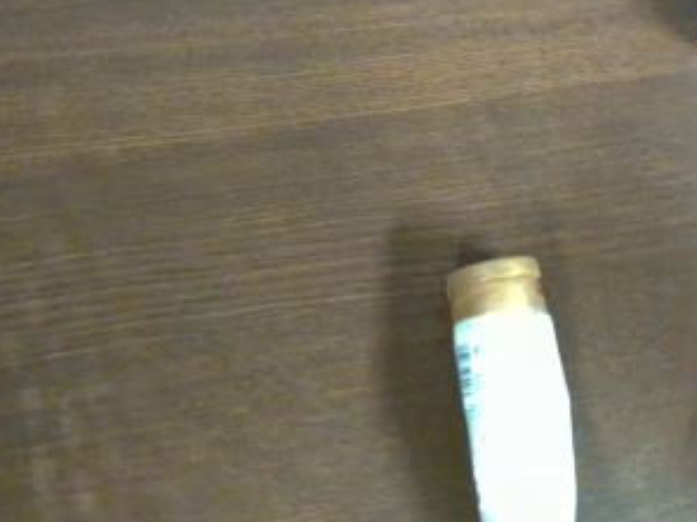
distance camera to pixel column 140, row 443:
39.9 centimeters
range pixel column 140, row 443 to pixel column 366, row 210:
17.3 centimeters
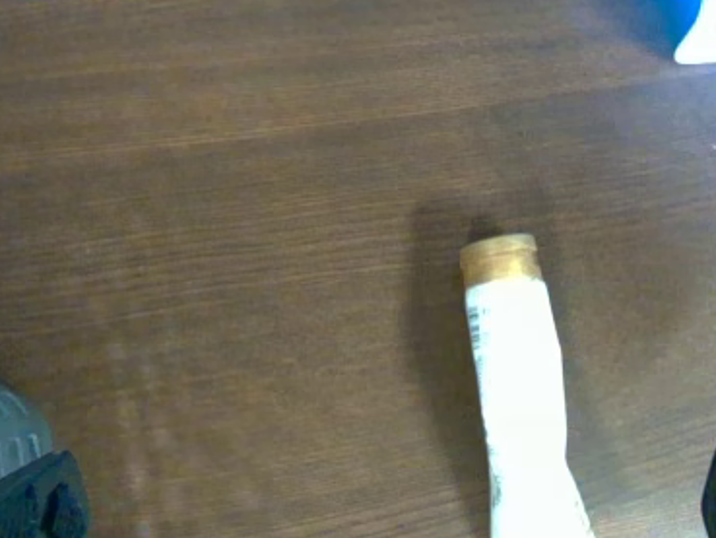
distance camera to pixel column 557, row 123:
43.1 centimeters
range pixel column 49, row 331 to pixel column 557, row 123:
36.3 centimeters
